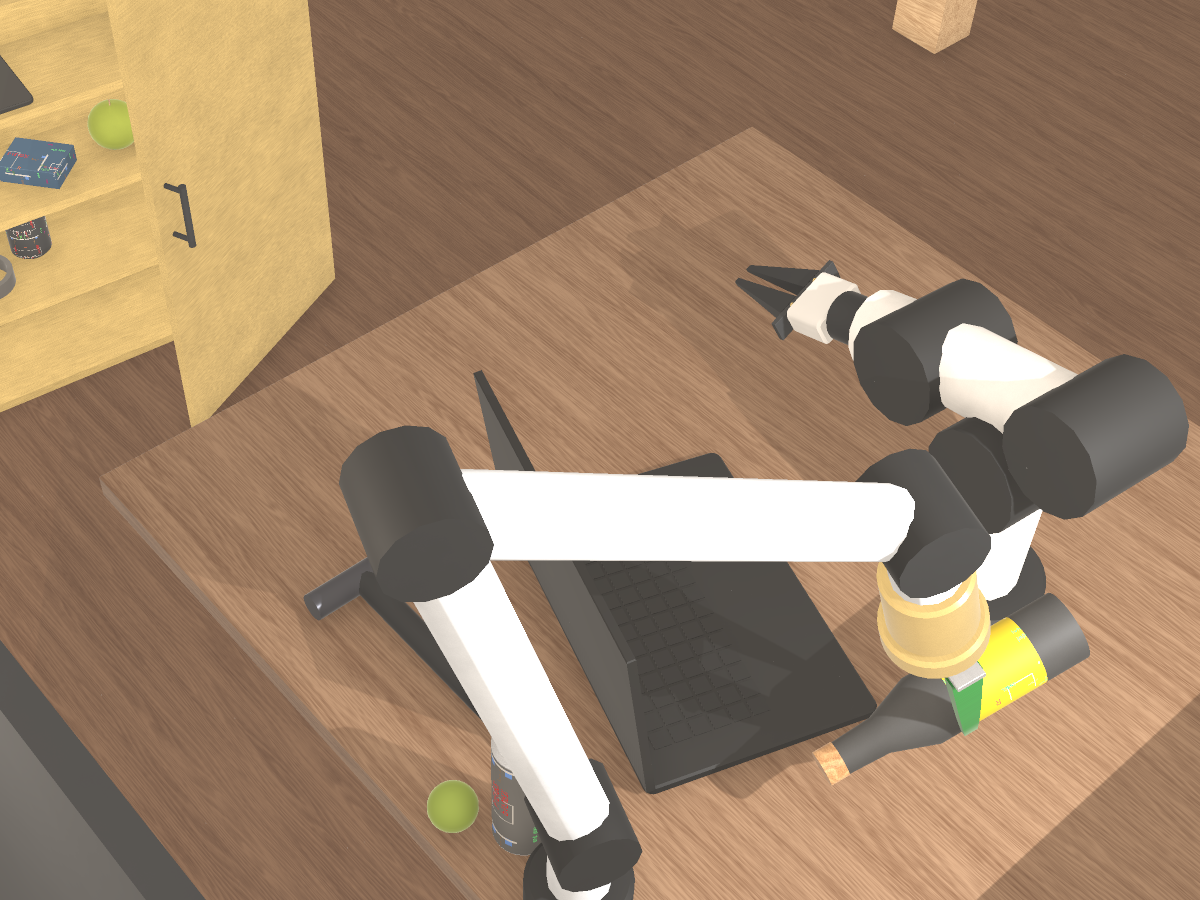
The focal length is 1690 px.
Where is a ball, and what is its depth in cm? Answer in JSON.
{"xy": [452, 806], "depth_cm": 137.2}
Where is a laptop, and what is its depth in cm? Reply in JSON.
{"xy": [694, 646], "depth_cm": 152.4}
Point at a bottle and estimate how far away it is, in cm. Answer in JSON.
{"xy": [928, 703], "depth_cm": 133.0}
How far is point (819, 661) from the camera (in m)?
1.52
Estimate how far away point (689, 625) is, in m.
1.54
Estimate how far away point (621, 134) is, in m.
3.29
